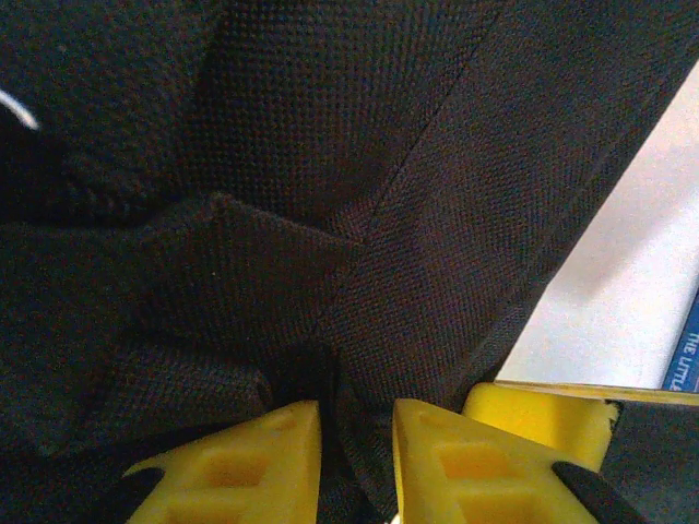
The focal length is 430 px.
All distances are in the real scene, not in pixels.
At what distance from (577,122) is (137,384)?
10.4 cm

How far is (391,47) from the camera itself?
7.1 cm

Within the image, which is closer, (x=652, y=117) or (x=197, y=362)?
(x=197, y=362)

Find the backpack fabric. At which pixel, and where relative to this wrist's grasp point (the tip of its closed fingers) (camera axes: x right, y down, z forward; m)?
(360, 328), offset (0.001, -0.020, -0.001)

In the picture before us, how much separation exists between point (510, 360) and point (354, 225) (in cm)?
9.4

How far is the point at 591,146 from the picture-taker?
100 millimetres

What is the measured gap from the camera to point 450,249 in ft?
0.323

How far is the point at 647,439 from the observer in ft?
0.255

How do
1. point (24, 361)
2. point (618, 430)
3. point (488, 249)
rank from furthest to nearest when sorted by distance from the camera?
point (488, 249)
point (618, 430)
point (24, 361)

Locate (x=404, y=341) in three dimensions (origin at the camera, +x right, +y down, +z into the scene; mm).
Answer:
(12, 18, 97)

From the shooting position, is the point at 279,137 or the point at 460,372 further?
the point at 460,372

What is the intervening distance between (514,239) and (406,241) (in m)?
0.029

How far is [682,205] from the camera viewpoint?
0.183m

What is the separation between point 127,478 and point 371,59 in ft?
0.243

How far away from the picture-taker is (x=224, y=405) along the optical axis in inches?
2.87

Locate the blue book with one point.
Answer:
(686, 355)

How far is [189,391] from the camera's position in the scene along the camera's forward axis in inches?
2.78

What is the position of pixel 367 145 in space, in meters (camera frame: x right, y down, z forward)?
(0.003, -0.021, 0.078)

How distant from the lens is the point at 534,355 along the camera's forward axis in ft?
0.505
